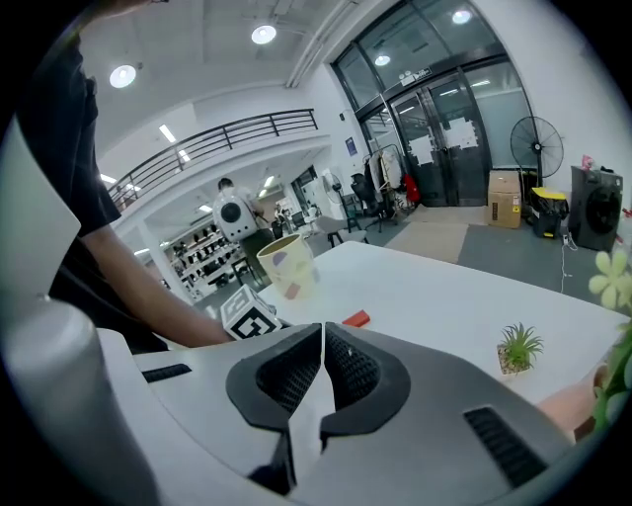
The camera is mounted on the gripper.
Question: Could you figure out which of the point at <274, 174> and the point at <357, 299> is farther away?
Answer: Comparing the point at <357, 299> and the point at <274, 174>, the more distant object is the point at <274, 174>.

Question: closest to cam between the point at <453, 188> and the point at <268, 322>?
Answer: Of the two, the point at <453, 188> and the point at <268, 322>, the one nearest the camera is the point at <268, 322>.

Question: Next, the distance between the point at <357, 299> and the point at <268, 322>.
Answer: The estimated distance from the point at <268, 322> to the point at <357, 299> is 27 centimeters.

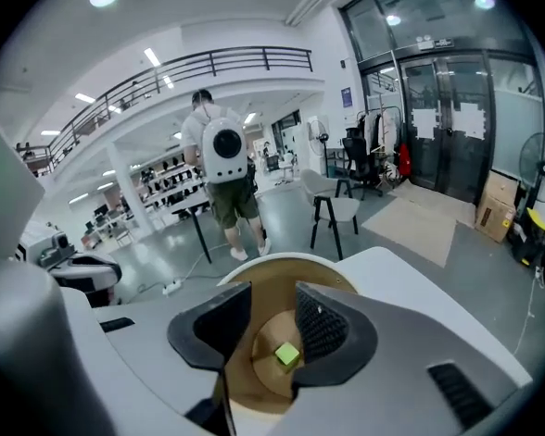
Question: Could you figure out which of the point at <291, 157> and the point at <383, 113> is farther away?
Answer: Comparing the point at <383, 113> and the point at <291, 157>, the more distant object is the point at <291, 157>.

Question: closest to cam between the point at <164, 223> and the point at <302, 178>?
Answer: Of the two, the point at <164, 223> and the point at <302, 178>, the one nearest the camera is the point at <302, 178>.

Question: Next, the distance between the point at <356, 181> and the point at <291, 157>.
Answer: The estimated distance from the point at <291, 157> to the point at <356, 181> is 294 centimeters.

